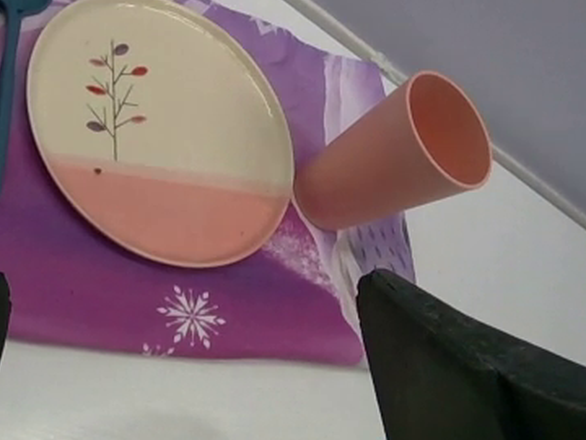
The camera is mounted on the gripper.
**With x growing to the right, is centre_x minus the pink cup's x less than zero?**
yes

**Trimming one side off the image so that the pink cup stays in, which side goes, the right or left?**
left

